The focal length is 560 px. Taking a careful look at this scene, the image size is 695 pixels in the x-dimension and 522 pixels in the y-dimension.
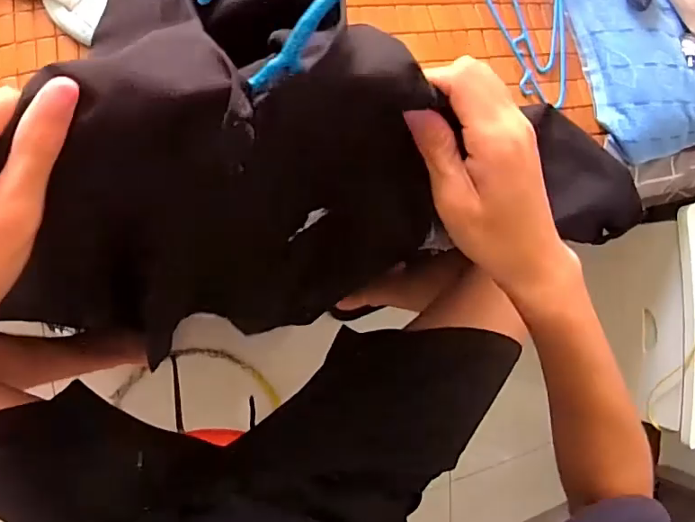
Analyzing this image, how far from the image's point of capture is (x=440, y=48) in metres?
0.677

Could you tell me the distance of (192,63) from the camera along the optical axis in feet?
0.725

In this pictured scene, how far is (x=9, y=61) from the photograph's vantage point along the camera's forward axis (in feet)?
1.669

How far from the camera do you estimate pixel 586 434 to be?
1.193ft

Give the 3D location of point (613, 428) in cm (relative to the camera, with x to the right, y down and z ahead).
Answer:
(19.7, 12.0, 35.4)

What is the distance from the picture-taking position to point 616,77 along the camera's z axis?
2.338 feet

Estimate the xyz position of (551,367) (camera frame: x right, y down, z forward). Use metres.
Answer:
(0.144, 0.074, 0.362)

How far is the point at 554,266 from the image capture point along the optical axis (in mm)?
324

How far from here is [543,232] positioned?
0.312 m

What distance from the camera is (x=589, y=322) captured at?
0.345 metres

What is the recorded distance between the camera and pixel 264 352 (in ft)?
4.316
